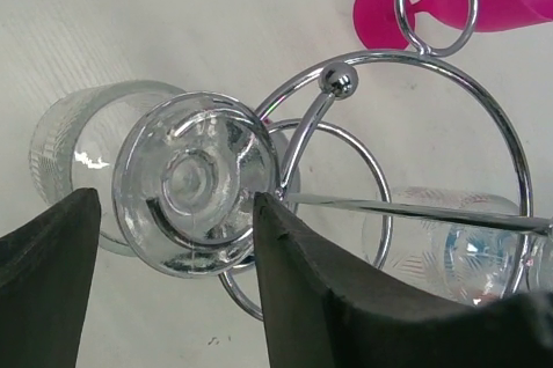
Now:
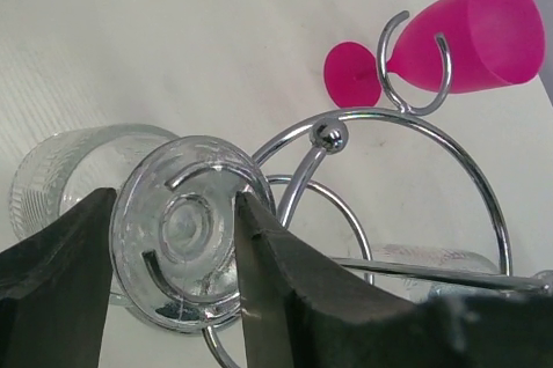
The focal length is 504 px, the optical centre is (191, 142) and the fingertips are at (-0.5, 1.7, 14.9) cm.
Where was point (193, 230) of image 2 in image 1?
[197, 184]
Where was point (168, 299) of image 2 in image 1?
[177, 246]
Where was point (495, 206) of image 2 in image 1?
[518, 150]
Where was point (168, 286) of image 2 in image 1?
[176, 232]
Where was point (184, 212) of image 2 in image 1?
[187, 167]
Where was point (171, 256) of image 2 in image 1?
[176, 209]
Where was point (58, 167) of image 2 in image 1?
[67, 127]
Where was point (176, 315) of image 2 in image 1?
[188, 263]
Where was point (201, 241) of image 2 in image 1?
[206, 193]
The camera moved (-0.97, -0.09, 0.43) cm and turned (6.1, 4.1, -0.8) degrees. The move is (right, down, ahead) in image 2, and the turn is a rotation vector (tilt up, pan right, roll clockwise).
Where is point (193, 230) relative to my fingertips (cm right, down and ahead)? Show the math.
Same point in image 1: (197, 184)
Lens distortion: small
Corrected for the turn = (197, 184) rotated by (-6.1, -4.1, 0.8) degrees = (160, 239)
Parallax in x = 160 − 193 = -33 px
Pixels from centre = 160 − 191 = -31 px
Depth = (focal length × move right − pixels from centre × move ahead) ÷ parallax = (504 × (-0.97) − (-31) × 0.43) ÷ (-33) = (-488.88 − (-13.33)) ÷ (-33) = -475.55 ÷ (-33) = 14.4 cm
Right of the camera = (x − centre x) × depth ÷ focal length = (193 − 191) × 14.4 ÷ 504 = 0.1 cm
Down from the camera = (y − centre y) × depth ÷ focal length = (230 − 142) × 14.4 ÷ 504 = 2.5 cm
Offset = (right, down, depth) − fingertips = (0.1, 2.5, 14.4) − (-0.5, 1.7, 14.9) = (0.6, 0.8, -0.5) cm
Would the fingertips close on that exact spot? yes
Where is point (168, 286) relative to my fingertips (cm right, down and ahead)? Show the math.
Same point in image 1: (176, 232)
Lens distortion: small
Corrected for the turn = (176, 232) rotated by (-6.1, -4.1, 0.8) degrees = (137, 289)
Parallax in x = 137 − 168 = -31 px
Pixels from centre = 137 − 191 = -54 px
Depth = (focal length × move right − pixels from centre × move ahead) ÷ parallax = (504 × (-0.97) − (-54) × 0.43) ÷ (-31) = (-488.88 − (-23.22)) ÷ (-31) = -465.66 ÷ (-31) = 15.0 cm
Right of the camera = (x − centre x) × depth ÷ focal length = (168 − 191) × 15.0 ÷ 504 = -0.7 cm
Down from the camera = (y − centre y) × depth ÷ focal length = (286 − 142) × 15.0 ÷ 504 = 4.3 cm
Offset = (right, down, depth) − fingertips = (-0.7, 4.3, 15.0) − (-0.5, 1.7, 14.9) = (-0.2, 2.6, 0.1) cm
Would the fingertips close on that exact spot? maybe
